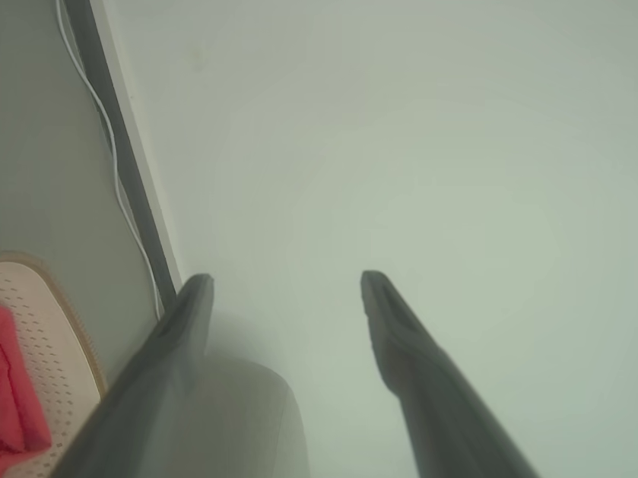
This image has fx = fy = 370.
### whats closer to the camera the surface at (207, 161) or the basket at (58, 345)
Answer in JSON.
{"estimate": "basket at (58, 345)"}

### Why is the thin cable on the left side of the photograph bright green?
The cable is white, not green.

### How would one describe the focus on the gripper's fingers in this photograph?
The gripper's fingers appear soft and somewhat out of focus.

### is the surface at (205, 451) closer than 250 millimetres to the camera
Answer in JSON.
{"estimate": false}

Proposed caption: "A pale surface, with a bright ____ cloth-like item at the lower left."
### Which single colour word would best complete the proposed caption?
Red

